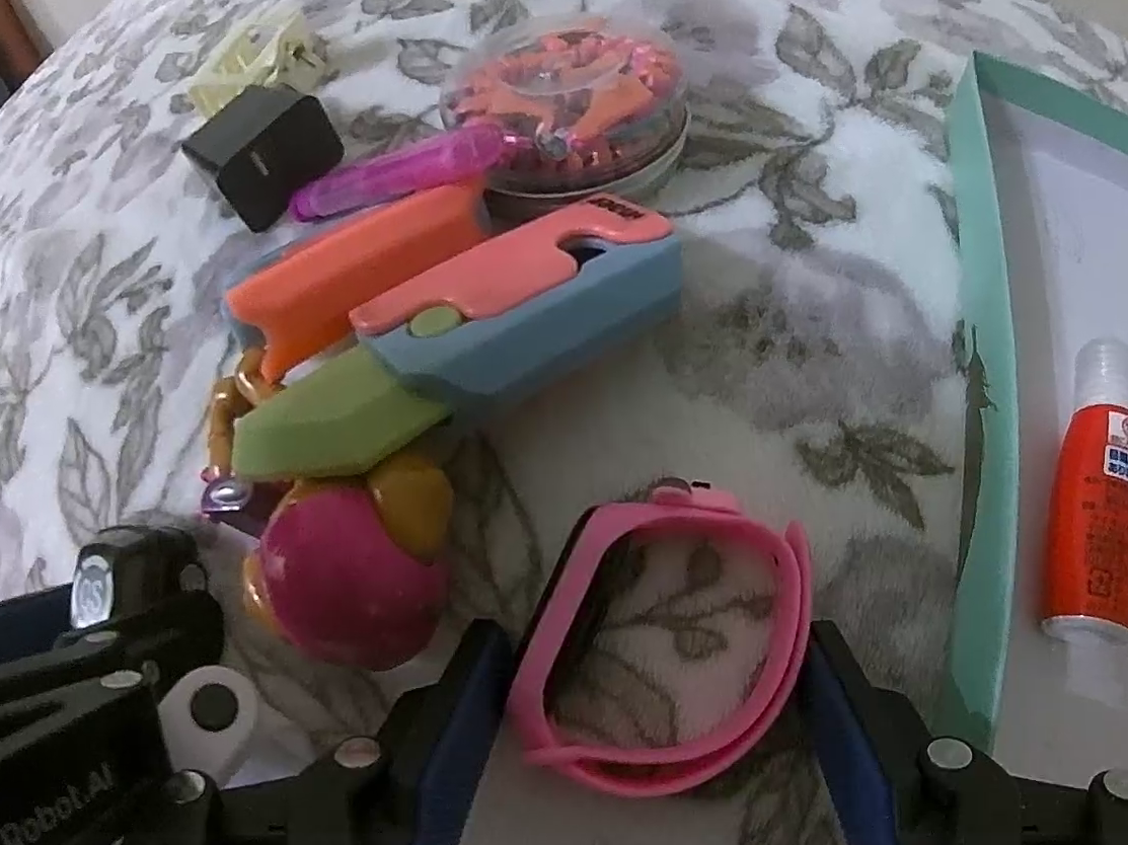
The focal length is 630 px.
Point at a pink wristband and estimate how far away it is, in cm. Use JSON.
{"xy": [570, 612], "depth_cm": 11.0}
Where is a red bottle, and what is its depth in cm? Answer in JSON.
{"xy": [1093, 594], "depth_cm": 10.1}
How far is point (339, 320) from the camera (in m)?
0.116
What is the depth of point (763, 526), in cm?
11.8
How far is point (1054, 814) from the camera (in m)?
0.062
